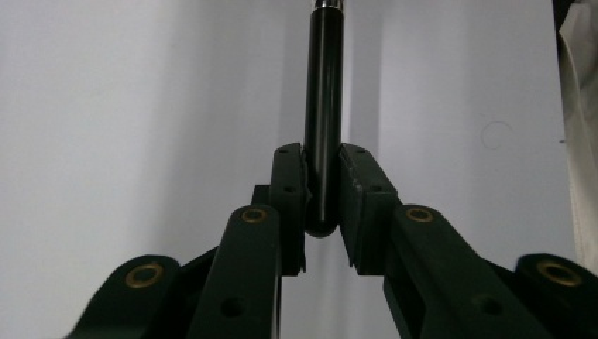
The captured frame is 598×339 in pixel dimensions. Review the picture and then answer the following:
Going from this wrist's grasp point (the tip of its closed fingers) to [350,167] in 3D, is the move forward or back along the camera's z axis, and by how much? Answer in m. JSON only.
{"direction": "back", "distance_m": 0.022}

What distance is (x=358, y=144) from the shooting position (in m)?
0.140

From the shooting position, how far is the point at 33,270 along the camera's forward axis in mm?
135

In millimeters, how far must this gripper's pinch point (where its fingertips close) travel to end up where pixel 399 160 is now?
45

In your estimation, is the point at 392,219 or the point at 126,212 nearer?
the point at 392,219

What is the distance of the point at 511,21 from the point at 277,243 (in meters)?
0.164

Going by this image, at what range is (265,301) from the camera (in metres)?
0.050

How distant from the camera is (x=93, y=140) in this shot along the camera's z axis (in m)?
0.147

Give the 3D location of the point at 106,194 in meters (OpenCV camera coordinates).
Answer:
(-0.089, 0.011, 0.141)

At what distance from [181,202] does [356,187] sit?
0.297ft

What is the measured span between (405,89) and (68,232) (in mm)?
169

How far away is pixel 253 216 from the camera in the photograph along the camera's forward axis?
7.3 cm

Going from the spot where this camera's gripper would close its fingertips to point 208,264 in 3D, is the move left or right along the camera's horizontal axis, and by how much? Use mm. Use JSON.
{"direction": "left", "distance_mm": 30}

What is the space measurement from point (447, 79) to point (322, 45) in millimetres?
79

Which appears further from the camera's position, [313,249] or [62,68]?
[62,68]

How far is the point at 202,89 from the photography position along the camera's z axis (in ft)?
0.490

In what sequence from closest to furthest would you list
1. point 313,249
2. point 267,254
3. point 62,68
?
point 267,254 < point 313,249 < point 62,68

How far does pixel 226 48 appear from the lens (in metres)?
0.153

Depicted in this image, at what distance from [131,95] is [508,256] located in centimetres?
18.7

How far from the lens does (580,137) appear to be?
0.177 metres

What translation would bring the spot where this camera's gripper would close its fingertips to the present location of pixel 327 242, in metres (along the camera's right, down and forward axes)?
(0.003, 0.029, 0.021)

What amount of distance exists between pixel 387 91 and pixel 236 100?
2.84 inches

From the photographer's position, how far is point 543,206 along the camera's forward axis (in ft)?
0.429

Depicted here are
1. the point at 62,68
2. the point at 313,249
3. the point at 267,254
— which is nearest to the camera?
the point at 267,254

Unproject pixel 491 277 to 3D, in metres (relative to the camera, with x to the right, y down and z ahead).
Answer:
(0.034, 0.019, 0.054)

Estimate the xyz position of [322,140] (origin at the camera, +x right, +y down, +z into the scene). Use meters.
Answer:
(0.007, -0.009, 0.097)

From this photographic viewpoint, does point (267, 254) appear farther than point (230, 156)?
No
